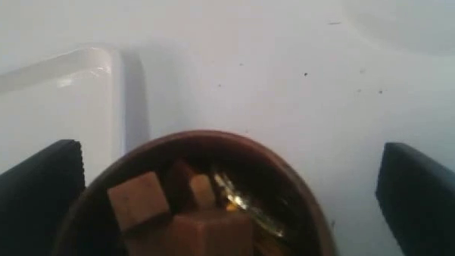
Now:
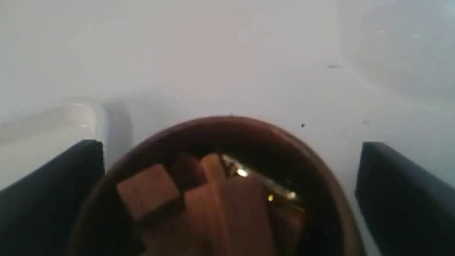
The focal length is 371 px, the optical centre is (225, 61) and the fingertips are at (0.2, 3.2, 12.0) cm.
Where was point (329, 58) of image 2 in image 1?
[331, 16]
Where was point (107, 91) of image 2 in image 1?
[121, 40]
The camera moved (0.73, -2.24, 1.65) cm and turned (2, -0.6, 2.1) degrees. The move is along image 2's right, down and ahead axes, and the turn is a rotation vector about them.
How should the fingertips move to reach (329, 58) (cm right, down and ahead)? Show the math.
Same point in image 1: (331, 16)
Lens distortion: small
With the camera's turn undone = (331, 16) rotated by (-2, 0.6, -2.1) degrees = (333, 25)
Parallax in y = 25 − 58 = -33 px
Pixels from centre = 25 − 61 = -36 px
Depth = (focal length × move down − pixels from centre × move ahead) ÷ parallax = (371 × (-2.24) − (-36) × 1.65) ÷ (-33) = (-831.04 − (-59.4)) ÷ (-33) = -771.64 ÷ (-33) = 23.4 cm
Right of the camera = (x − centre x) × depth ÷ focal length = (329 − 225) × 23.4 ÷ 371 = 6.6 cm
Down from the camera = (y − centre y) × depth ÷ focal length = (58 − 61) × 23.4 ÷ 371 = -0.2 cm
From the fingertips = (right, down, depth) − fingertips = (6.6, -0.2, 23.4) − (0.2, 3.2, 12.0) = (6.4, -3.4, 11.4) cm
Between the fingers? no
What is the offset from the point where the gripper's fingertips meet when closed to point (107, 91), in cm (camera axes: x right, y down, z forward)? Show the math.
Same point in image 1: (121, 40)
Lens distortion: small
With the camera's turn undone = (121, 40) rotated by (-2, 0.6, -2.1) degrees = (125, 57)
Parallax in y = 57 − 91 = -34 px
Pixels from centre = 57 − 61 = -4 px
Depth = (focal length × move down − pixels from centre × move ahead) ÷ parallax = (371 × (-2.24) − (-4) × 1.65) ÷ (-34) = (-831.04 − (-6.6)) ÷ (-34) = -824.44 ÷ (-34) = 24.2 cm
Right of the camera = (x − centre x) × depth ÷ focal length = (107 − 225) × 24.2 ÷ 371 = -7.7 cm
Down from the camera = (y − centre y) × depth ÷ focal length = (91 − 61) × 24.2 ÷ 371 = 2.0 cm
From the fingertips = (right, down, depth) − fingertips = (-7.7, 2.0, 24.2) − (0.2, 3.2, 12.0) = (-7.9, -1.2, 12.2) cm
Between the fingers? no
